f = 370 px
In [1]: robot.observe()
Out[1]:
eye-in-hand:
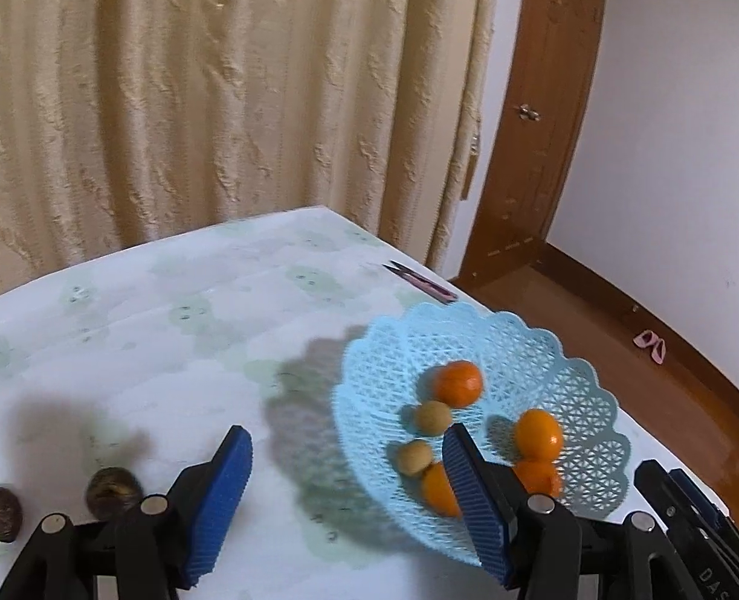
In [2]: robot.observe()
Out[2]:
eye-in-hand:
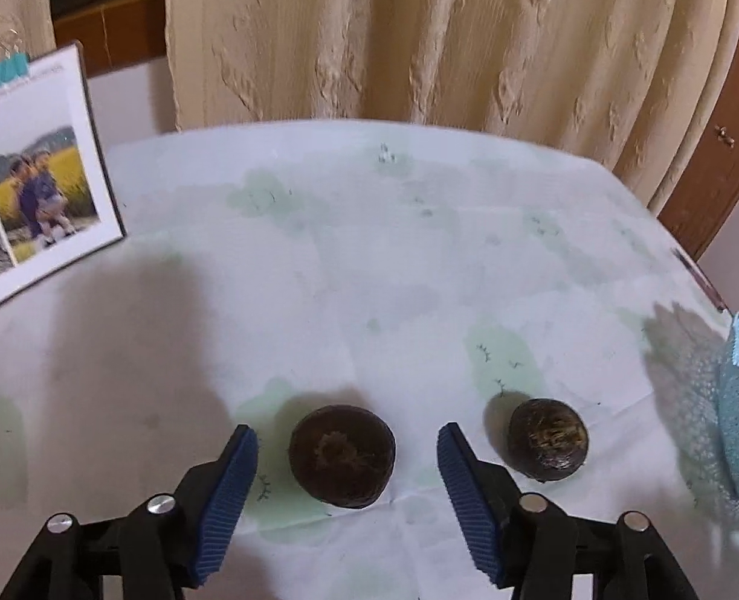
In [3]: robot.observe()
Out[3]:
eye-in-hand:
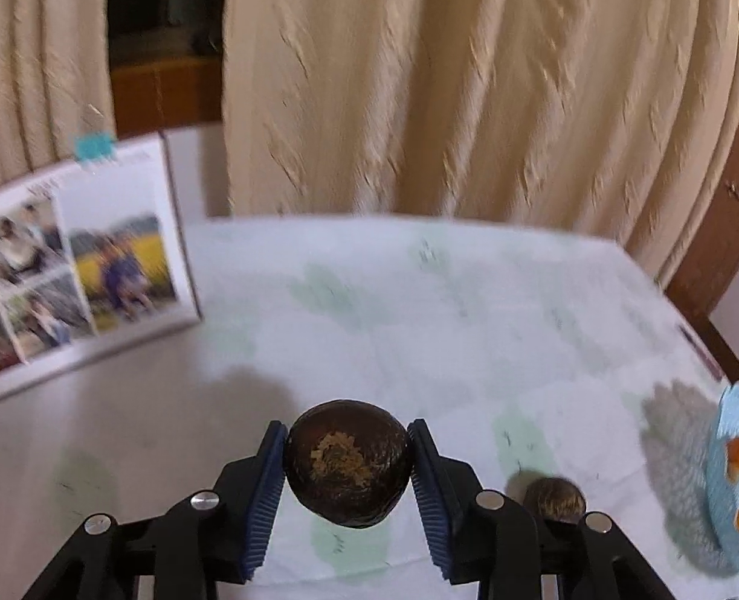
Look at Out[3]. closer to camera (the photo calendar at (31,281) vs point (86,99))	The photo calendar at (31,281)
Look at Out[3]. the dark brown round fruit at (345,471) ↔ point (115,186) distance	224 mm
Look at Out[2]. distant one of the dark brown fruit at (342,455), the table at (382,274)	The table
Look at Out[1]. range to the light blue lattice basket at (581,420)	250 mm
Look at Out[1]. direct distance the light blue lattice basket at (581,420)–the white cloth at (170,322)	372 mm
